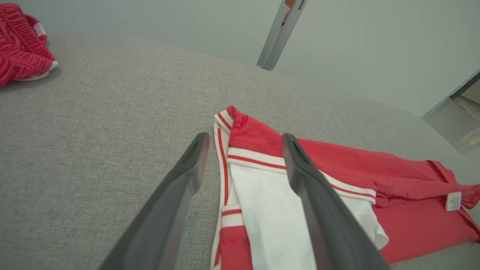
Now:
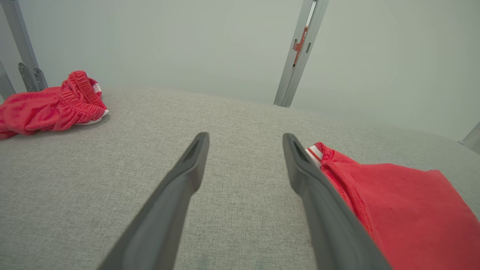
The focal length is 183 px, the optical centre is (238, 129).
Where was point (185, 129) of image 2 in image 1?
[162, 92]
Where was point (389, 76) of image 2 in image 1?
[374, 47]
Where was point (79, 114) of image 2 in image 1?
[16, 67]
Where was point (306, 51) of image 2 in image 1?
[299, 8]
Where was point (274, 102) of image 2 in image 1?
[258, 63]
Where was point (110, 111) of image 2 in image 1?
[61, 63]
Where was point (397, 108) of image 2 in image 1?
[374, 81]
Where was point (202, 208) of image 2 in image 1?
hidden
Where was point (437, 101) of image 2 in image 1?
[410, 78]
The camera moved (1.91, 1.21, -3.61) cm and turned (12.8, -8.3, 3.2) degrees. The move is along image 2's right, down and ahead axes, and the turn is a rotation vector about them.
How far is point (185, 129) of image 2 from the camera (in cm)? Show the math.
Match in image 1: (162, 92)
Lens distortion: small
Without the rotation = (162, 92) rotated by (-12.8, 8.3, -3.2) degrees = (192, 137)
Disparity in y = 137 − 129 = 8 px, too small to triangulate
Estimated depth ≈ 30.3 cm
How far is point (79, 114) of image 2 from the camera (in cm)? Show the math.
Match in image 1: (16, 67)
Lens distortion: too large to triangulate
Estimated depth ≈ 25.6 cm
